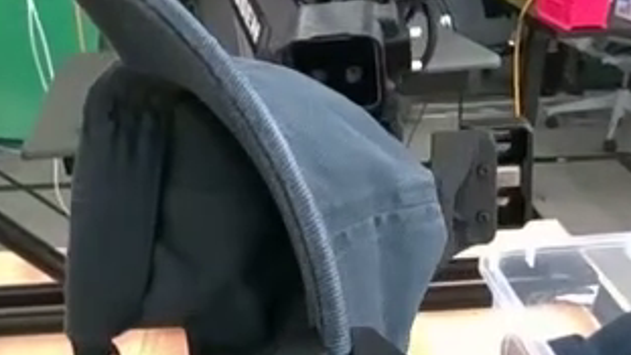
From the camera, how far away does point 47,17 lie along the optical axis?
3368 millimetres

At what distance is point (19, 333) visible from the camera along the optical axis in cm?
68.9

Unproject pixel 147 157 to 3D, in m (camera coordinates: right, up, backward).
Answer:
(-0.033, 0.004, -0.128)

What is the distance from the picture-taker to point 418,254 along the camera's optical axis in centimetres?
13.4

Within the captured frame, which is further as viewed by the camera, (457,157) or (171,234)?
(457,157)

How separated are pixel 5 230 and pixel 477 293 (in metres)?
0.508

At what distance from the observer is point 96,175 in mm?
129

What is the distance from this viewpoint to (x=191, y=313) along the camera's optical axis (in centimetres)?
13.3

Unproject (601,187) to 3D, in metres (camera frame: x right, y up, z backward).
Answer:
(1.264, -0.051, -2.986)

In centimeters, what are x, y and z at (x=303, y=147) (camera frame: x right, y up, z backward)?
(-0.2, 0.5, -11.5)

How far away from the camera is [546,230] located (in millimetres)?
873

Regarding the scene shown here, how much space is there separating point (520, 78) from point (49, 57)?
2269 millimetres

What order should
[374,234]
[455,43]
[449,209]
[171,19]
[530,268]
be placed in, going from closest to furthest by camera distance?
[171,19], [374,234], [449,209], [530,268], [455,43]

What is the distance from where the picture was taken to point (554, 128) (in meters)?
3.566

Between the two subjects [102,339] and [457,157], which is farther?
[457,157]

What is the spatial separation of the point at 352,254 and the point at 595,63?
374.0 centimetres

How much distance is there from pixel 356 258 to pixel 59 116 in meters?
1.138

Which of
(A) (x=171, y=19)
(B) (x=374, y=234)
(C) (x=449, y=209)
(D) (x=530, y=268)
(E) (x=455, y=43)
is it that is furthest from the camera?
(E) (x=455, y=43)

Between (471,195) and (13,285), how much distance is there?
625 millimetres

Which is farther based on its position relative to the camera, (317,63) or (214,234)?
(317,63)

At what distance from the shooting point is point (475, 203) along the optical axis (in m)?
0.318

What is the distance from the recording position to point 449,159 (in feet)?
1.020

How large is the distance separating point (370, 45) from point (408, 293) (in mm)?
211
